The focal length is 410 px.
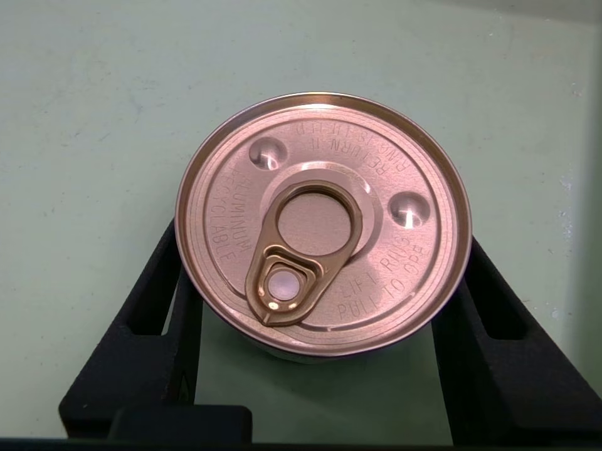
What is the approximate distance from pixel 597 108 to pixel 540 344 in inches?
4.10

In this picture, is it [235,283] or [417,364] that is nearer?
[235,283]

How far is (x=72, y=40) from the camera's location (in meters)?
0.177

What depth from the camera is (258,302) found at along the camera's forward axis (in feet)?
0.279

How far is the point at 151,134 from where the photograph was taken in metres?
0.152

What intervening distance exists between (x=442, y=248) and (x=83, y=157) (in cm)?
13.1

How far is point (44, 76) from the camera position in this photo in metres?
0.169

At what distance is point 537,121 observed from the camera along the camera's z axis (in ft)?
0.475

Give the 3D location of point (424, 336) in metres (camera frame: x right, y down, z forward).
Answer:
(0.034, 0.031, 0.116)

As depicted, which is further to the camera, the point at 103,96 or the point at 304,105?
the point at 103,96

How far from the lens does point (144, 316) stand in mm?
89

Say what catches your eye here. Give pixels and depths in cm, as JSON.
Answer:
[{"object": "can", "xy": [322, 223], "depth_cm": 9.4}]

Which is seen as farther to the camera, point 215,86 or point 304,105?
point 215,86

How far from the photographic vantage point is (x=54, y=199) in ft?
0.466

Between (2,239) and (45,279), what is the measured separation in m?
0.025

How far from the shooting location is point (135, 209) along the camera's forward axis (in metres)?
0.139

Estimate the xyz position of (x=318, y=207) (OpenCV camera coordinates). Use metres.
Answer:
(0.004, -0.004, 0.096)

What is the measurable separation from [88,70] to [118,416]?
0.516 ft
